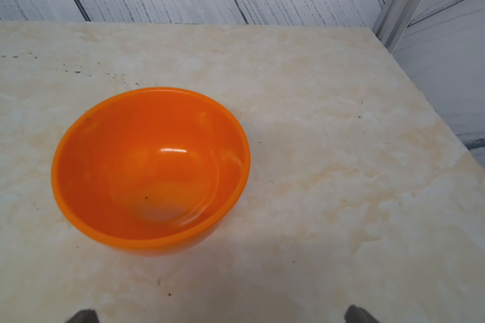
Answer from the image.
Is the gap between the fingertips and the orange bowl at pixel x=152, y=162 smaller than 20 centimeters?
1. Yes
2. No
1
